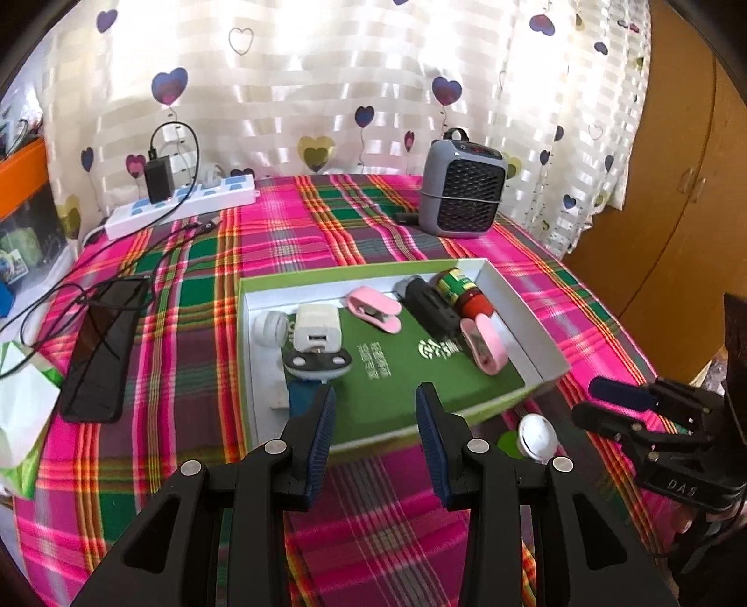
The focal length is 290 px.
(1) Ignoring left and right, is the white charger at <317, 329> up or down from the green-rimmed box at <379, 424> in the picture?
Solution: Up.
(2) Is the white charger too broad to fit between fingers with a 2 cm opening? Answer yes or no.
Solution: Yes.
